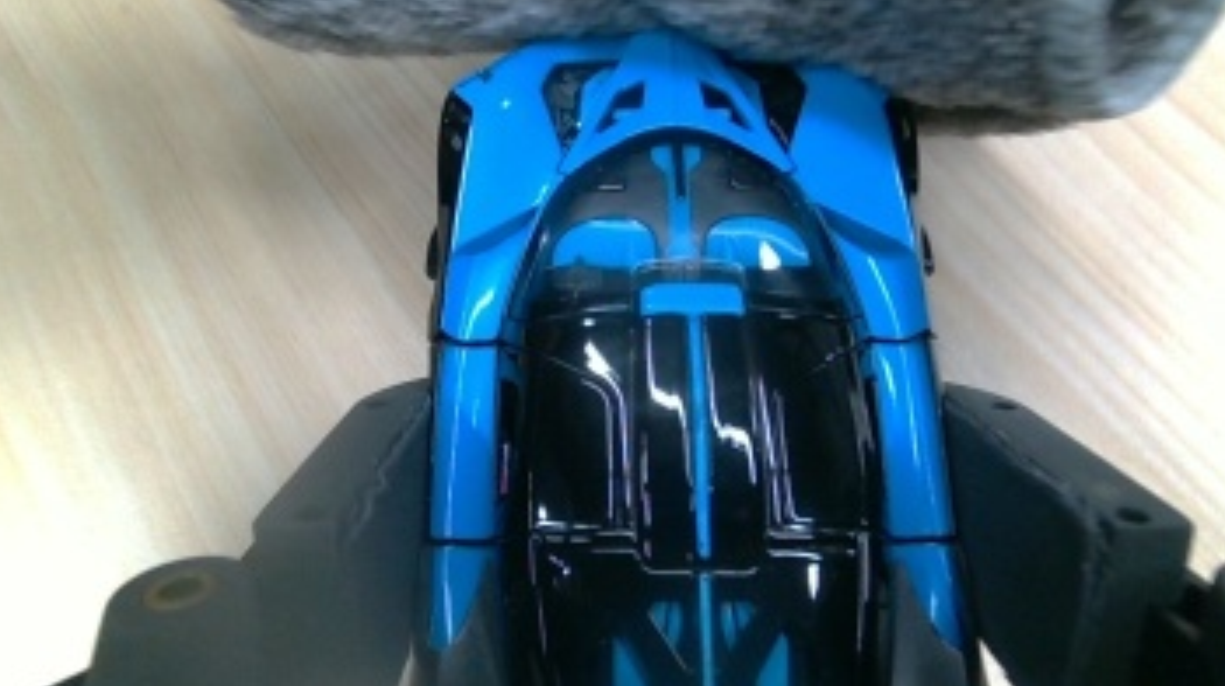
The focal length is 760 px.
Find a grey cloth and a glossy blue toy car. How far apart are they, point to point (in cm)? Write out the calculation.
Grey cloth: pixel (1023, 47), depth ≈ 9.5 cm
Glossy blue toy car: pixel (691, 551), depth ≈ 7.5 cm
Offset across the image ≈ 7.4 cm
Depth offset = 9.5 − 7.5 = 2.0 cm
Total distance = √(offset across the image² + depth offset²) = √(7.4² + 2.0²) = 7.7 cm
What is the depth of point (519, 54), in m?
0.099
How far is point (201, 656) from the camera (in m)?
0.052
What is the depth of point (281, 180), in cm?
17.9
